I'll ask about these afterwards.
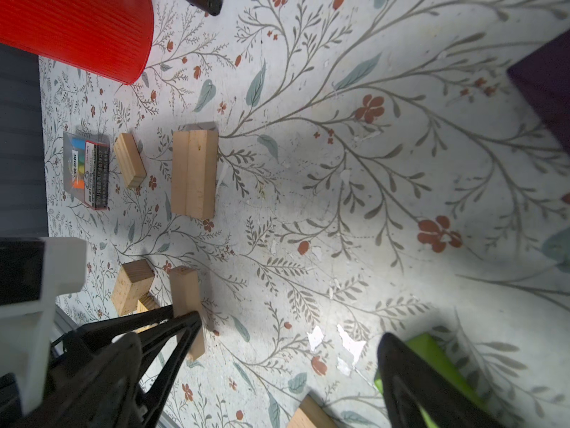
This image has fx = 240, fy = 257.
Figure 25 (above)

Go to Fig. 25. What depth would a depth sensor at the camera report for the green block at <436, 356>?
5.3 inches
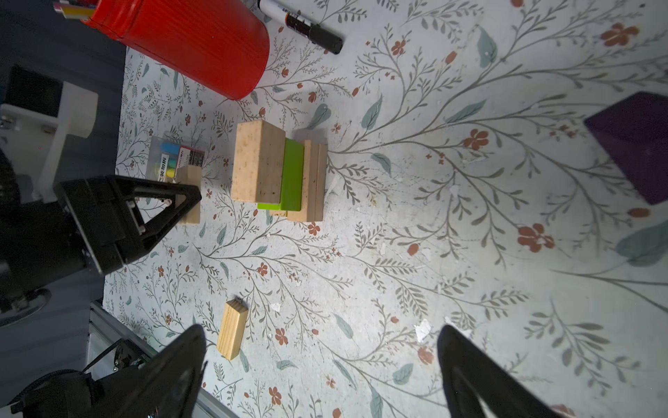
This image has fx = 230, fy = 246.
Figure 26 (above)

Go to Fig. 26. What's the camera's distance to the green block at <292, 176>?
8.5 inches
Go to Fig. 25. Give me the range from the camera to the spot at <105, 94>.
12.6 inches
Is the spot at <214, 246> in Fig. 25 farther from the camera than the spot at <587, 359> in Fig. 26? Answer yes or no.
yes
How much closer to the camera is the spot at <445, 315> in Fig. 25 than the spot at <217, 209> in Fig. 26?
7.9 inches
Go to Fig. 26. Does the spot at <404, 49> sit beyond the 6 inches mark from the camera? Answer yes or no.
yes
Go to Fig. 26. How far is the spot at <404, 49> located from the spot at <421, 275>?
7.4 inches
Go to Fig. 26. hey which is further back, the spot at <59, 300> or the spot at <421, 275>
the spot at <59, 300>
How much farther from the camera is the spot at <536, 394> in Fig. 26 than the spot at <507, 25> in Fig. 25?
1.5 inches
